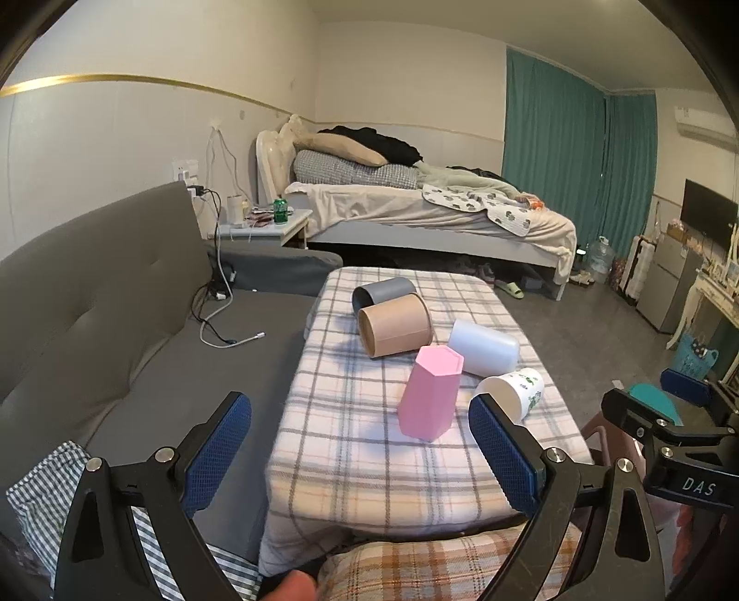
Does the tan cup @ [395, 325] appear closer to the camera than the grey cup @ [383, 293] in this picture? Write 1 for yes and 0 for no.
1

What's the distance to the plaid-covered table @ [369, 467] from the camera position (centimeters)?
approximately 26.9 centimeters

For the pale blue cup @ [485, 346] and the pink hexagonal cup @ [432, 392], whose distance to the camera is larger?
the pale blue cup

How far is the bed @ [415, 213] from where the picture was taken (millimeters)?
approximately 1599 millimeters

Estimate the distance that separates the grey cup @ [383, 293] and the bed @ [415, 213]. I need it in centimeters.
approximately 130.5 centimeters

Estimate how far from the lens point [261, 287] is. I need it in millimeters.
approximately 1025 millimeters

